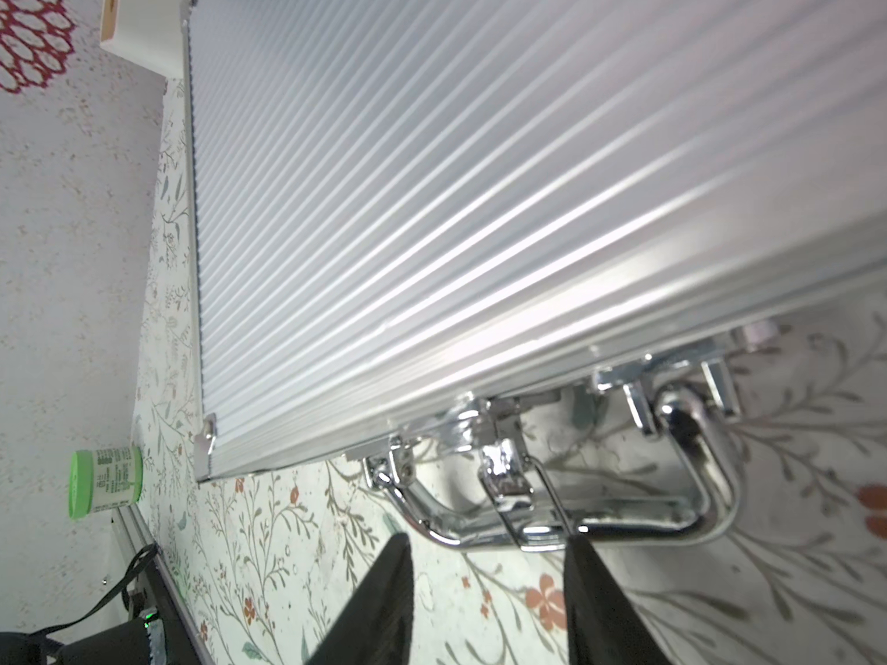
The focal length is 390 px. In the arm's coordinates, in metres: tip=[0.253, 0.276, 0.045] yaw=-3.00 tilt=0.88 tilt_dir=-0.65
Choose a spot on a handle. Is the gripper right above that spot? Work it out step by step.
Handle: at (645, 516)
Going straight down, the gripper lands at: (544, 532)
Gap right in the image ≈ 0.027 m
Gap up in the image ≈ 0.007 m
Image right, in the arm's axes = (cos(yaw), sin(yaw)) = (cos(-3.00), sin(-3.00)) = (-0.990, -0.141)
Image up, in the arm's axes = (-sin(yaw), cos(yaw)) = (0.141, -0.990)
Move = gap right * image right + gap up * image up = 0.027 * (-0.990, -0.141) + 0.007 * (0.141, -0.990) = (-0.026, -0.011) m
New position = tip + move = (0.253, 0.276) + (-0.026, -0.011) = (0.227, 0.265) m
Distance to move = sqrt((-0.026)^2 + (-0.011)^2) = 0.028 m
Lined up (within 0.02 m)? 0.028 >= 0.02, so no
